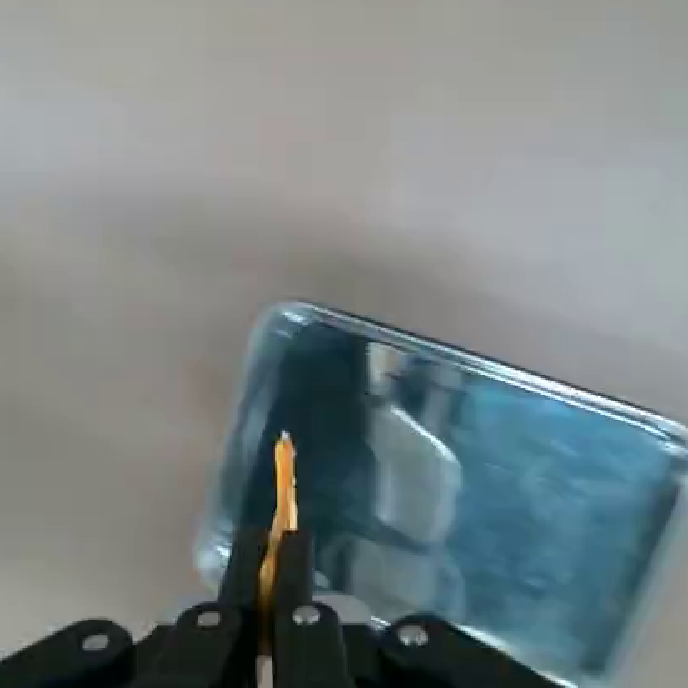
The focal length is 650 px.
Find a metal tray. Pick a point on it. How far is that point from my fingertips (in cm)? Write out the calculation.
Where the fingertips would meet: at (278, 556), depth ≈ 15.6 cm
Metal tray: at (483, 493), depth ≈ 39.9 cm
Forward = object depth − fingertip depth = 39.9 − 15.6 = 24.3 cm
Right of the fingertips ≈ 11.4 cm
Down from the fingertips ≈ 4.7 cm
Total distance = √(forward² + right² + down²) = √(24.3² + 11.4² + 4.7²) = 27.2 cm
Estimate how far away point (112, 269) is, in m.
0.44
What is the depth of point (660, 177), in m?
0.36
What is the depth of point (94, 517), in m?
0.46
